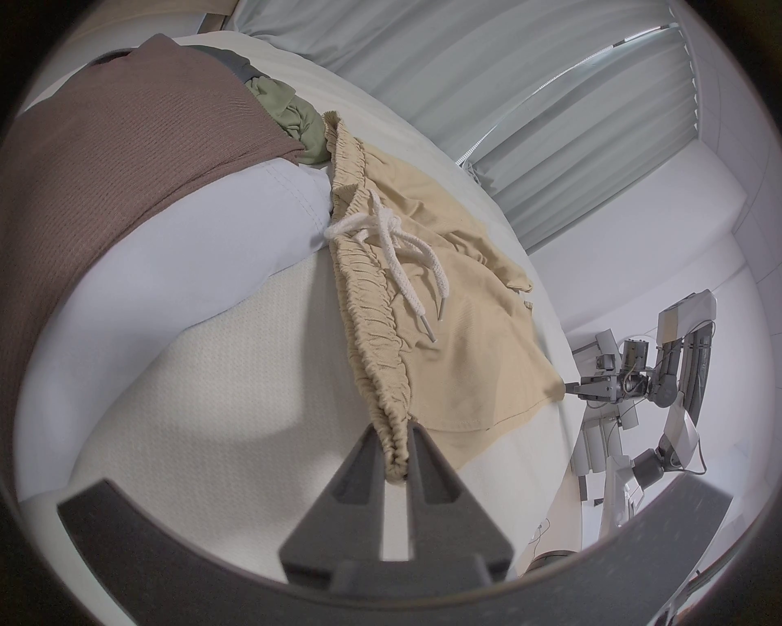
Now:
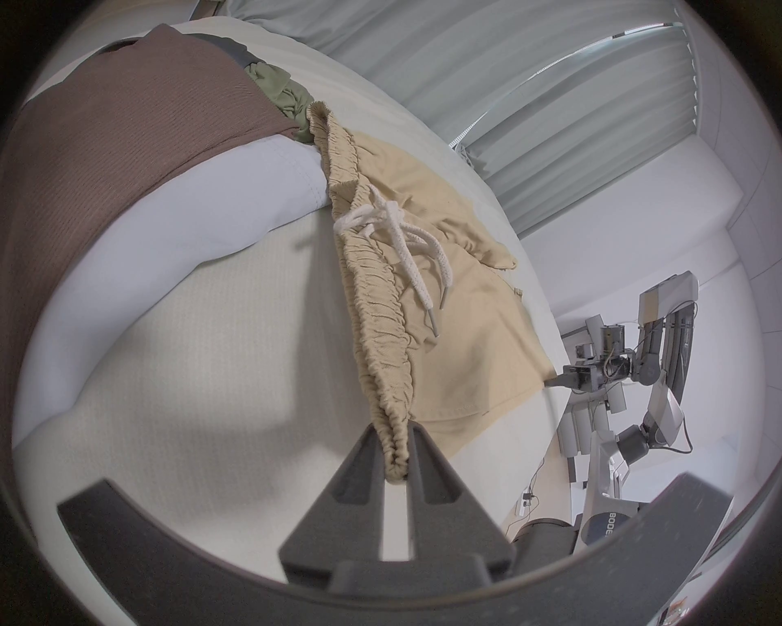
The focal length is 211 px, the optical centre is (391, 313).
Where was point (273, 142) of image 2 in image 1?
[272, 168]
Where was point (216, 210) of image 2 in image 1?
[202, 257]
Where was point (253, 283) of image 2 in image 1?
[250, 343]
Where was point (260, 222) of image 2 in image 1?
[257, 269]
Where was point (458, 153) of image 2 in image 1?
[465, 170]
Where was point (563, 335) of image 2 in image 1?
[574, 351]
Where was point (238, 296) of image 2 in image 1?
[233, 360]
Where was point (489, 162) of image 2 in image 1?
[496, 179]
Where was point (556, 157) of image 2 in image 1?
[562, 171]
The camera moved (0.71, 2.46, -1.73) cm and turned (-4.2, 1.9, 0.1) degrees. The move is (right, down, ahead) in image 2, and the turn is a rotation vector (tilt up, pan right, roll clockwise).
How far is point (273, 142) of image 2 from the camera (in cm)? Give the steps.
In image 1: (272, 168)
Lens distortion: too large to triangulate
Depth by eye ~ 11.3 cm
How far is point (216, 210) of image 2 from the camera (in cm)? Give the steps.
In image 1: (202, 257)
Lens distortion: too large to triangulate
Depth by eye ~ 8.2 cm
